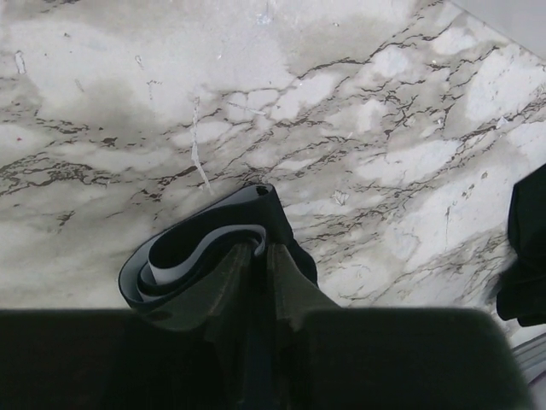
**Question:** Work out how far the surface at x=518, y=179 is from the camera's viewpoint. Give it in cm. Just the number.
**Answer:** 25

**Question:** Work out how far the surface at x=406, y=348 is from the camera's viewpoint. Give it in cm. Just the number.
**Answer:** 3

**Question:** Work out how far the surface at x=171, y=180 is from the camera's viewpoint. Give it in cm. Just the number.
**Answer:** 14

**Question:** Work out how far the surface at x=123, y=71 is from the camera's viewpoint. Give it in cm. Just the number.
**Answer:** 12

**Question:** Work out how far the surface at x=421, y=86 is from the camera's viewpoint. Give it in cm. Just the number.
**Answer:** 17

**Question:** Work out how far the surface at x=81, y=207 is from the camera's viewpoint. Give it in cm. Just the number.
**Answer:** 13

